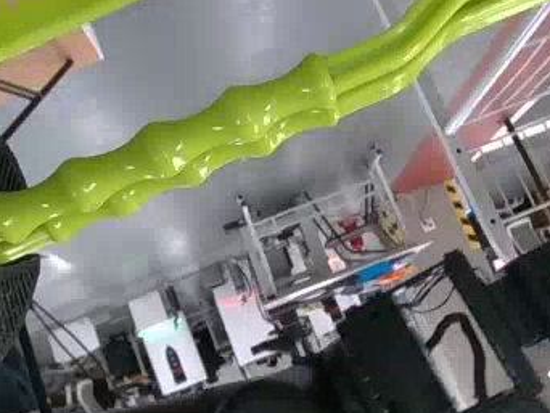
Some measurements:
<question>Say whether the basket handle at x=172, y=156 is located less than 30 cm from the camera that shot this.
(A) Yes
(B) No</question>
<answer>(A) Yes</answer>
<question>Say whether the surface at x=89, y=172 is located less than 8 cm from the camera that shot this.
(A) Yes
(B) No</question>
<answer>(B) No</answer>
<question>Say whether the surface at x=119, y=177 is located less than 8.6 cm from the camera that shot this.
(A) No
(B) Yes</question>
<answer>(A) No</answer>
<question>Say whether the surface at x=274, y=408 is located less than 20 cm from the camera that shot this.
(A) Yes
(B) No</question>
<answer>(B) No</answer>
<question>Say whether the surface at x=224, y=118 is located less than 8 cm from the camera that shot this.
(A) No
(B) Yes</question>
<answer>(A) No</answer>
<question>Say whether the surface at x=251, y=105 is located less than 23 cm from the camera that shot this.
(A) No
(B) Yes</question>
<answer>(B) Yes</answer>
